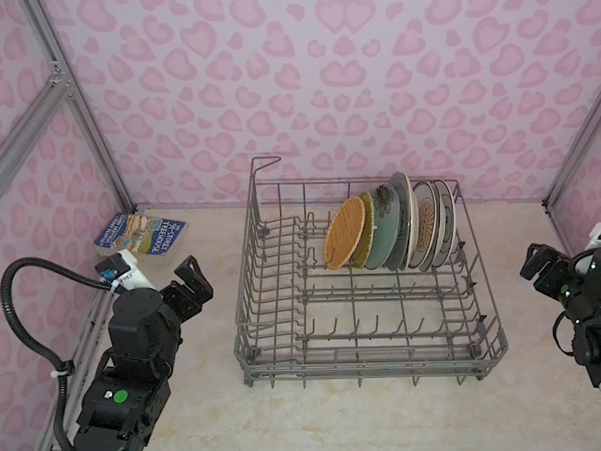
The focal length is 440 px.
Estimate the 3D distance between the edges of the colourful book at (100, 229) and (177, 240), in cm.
20.6
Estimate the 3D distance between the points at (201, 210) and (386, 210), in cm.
52.4
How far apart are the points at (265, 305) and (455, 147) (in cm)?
61.9
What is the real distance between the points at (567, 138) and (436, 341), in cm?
62.1
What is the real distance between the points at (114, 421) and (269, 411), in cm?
42.4
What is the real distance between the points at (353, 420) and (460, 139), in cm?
71.4
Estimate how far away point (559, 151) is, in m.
1.142
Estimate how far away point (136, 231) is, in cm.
114.0
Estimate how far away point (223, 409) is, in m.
0.878
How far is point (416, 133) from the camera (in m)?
1.096
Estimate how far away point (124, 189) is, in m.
1.198
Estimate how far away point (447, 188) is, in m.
0.943
